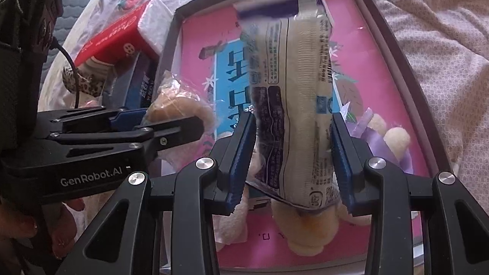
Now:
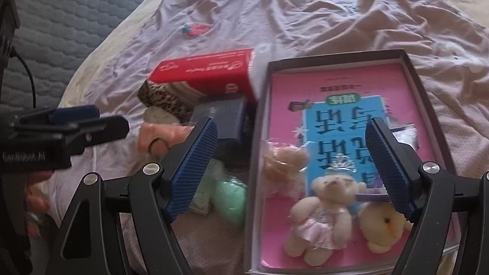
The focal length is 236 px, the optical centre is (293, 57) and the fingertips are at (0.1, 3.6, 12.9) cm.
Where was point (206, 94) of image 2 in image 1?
[112, 63]
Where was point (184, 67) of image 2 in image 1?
[96, 41]
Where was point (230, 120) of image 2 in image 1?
[125, 85]
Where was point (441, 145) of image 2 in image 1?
[404, 74]
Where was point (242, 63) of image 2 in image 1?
[136, 17]
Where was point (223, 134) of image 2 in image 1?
[118, 103]
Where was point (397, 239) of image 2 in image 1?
[329, 237]
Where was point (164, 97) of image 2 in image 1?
[81, 78]
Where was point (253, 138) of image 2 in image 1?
[151, 101]
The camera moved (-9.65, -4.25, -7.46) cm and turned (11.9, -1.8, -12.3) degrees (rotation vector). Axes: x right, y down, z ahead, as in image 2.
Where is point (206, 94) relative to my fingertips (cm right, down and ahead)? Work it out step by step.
Match in image 1: (112, 63)
Lens distortion: too large to triangulate
Depth ≈ 30.7 cm
Right of the camera ≈ -12.1 cm
Down from the camera ≈ 5.0 cm
Offset = (right, down, depth) − fingertips = (-12.1, 5.0, 30.7) − (0.1, 3.6, 12.9) = (-12.2, 1.4, 17.8) cm
Would closing now pinch that exact spot? no
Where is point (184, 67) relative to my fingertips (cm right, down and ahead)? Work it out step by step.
Match in image 1: (96, 41)
Lens distortion: too large to triangulate
Depth ≈ 32.9 cm
Right of the camera ≈ -16.5 cm
Down from the camera ≈ 1.5 cm
Offset = (right, down, depth) − fingertips = (-16.5, 1.5, 32.9) − (0.1, 3.6, 12.9) = (-16.6, -2.1, 20.0) cm
Would closing now pinch that exact spot? no
